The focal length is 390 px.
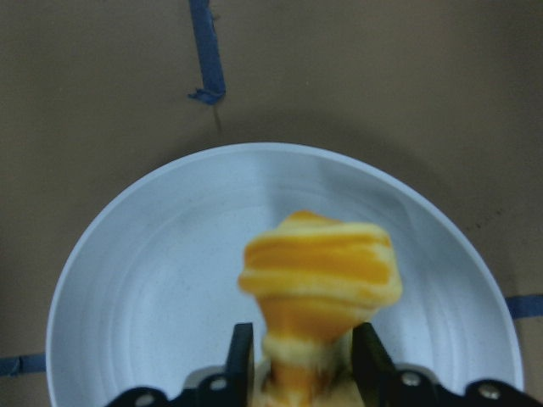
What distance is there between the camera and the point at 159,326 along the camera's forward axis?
0.638 ft

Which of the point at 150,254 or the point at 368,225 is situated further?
the point at 150,254

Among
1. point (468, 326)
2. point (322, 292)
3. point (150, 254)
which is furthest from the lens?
point (150, 254)

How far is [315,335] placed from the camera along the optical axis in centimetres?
13.4

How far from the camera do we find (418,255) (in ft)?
0.557

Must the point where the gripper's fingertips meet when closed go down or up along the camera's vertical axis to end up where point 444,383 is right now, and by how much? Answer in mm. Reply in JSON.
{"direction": "down", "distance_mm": 20}

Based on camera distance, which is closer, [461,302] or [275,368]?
[275,368]

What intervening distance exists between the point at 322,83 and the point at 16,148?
16.1 cm

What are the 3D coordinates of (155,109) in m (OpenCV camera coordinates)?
(-0.059, -0.044, 0.190)

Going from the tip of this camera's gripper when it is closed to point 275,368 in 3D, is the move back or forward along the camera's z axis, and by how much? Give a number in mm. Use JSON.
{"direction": "back", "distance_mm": 22}

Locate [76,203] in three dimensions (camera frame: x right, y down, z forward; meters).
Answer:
(-0.103, 0.002, 0.201)

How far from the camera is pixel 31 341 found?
213 millimetres

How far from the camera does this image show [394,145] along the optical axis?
0.174 m

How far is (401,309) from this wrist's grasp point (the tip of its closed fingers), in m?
0.049

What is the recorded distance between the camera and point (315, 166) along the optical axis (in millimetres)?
162

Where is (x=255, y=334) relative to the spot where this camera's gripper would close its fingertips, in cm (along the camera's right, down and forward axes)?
(-2.1, 0.4, 2.8)

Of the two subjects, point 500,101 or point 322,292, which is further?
point 500,101

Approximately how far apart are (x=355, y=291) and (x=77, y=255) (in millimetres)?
124

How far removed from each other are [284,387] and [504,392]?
0.224ft

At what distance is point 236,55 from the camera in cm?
18.2

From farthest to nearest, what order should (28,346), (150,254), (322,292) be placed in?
(28,346)
(150,254)
(322,292)

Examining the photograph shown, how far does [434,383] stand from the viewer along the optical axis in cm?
11.1

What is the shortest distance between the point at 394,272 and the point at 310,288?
0.104ft

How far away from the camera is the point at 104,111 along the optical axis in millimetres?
195

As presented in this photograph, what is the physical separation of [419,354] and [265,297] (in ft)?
0.286

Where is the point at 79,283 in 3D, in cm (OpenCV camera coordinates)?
(-9.2, 3.9, 18.2)

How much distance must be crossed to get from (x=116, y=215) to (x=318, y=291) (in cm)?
9.8
